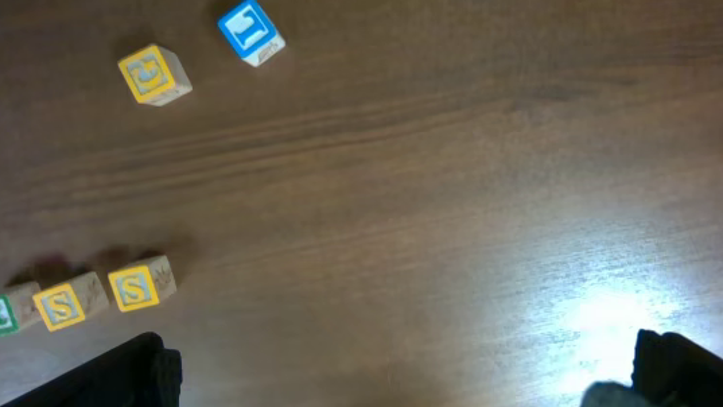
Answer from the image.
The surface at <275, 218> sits 13.8 in from the camera.
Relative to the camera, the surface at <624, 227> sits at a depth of 13.5 in.
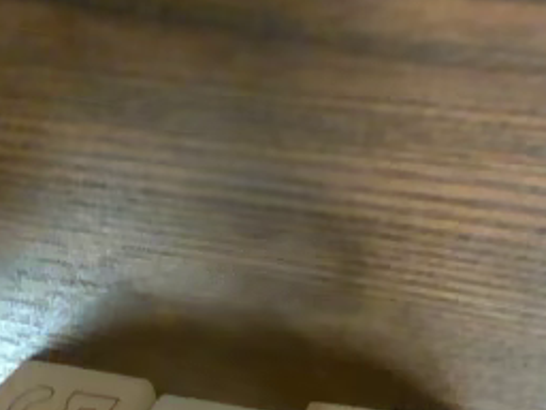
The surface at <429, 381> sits 4.7 in from the camera.
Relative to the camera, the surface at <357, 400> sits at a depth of 4.9 in.
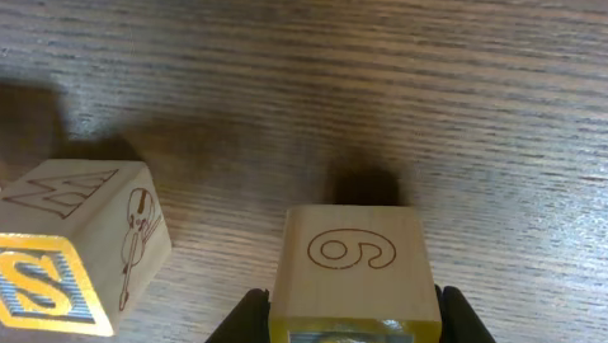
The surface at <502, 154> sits 3.6 in from the camera.
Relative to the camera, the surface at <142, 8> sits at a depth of 3.5 in.
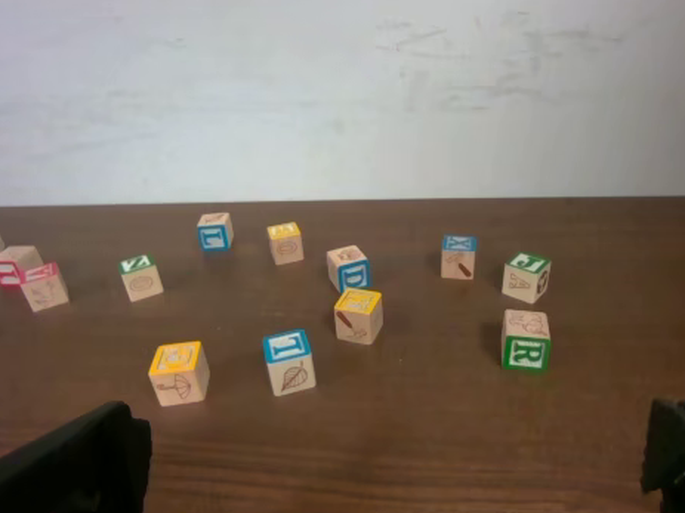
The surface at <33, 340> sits 16.6 in from the camera.
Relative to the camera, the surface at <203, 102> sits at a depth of 23.5 in.
